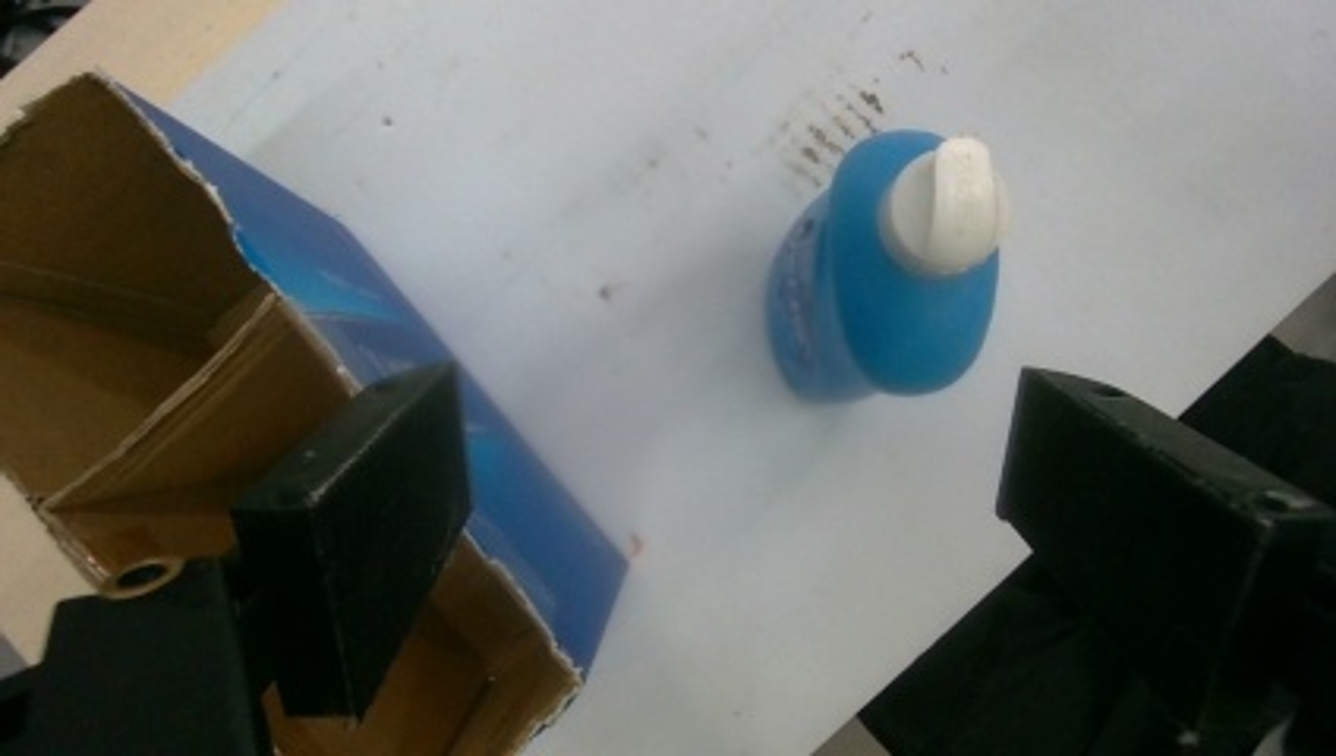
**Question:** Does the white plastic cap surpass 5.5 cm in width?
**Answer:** Nope

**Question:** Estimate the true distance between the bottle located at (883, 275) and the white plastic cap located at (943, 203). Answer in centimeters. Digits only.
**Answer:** 2.9

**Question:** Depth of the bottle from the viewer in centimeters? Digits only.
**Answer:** 19.8

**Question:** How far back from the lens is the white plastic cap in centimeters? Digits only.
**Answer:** 17.5

